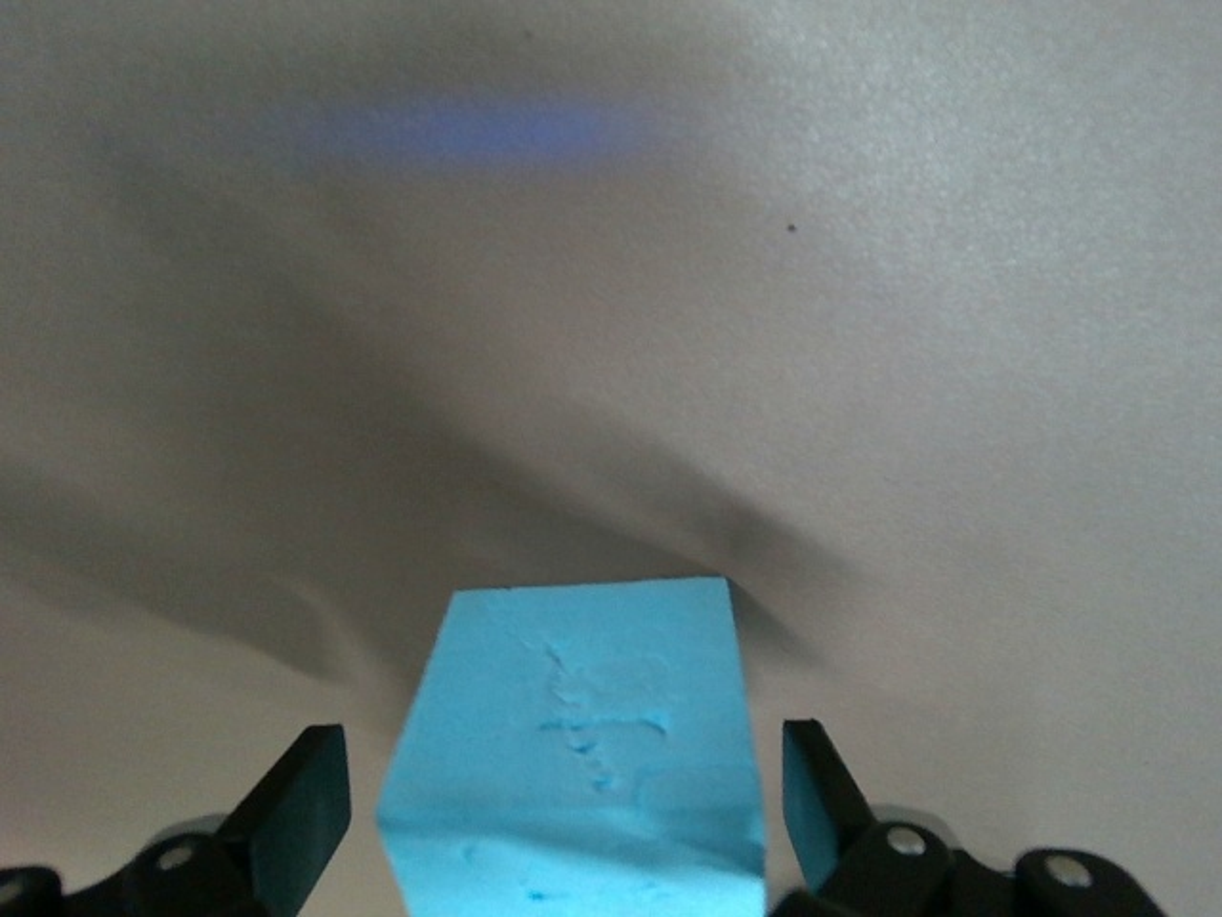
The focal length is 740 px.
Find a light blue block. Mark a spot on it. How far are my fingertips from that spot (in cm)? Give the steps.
Where the fingertips would meet: at (567, 730), depth ≈ 16.4 cm
Light blue block: at (575, 778), depth ≈ 11.3 cm
Forward = object depth − fingertip depth = 11.3 − 16.4 = -5.1 cm
Right of the fingertips ≈ 0.5 cm
Down from the fingertips ≈ -1.1 cm
Total distance = √(forward² + right² + down²) = √((-5.1)² + 0.5² + (-1.1)²) = 5.2 cm
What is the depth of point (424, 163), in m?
0.12
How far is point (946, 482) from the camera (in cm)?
14.7
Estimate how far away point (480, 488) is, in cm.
15.0
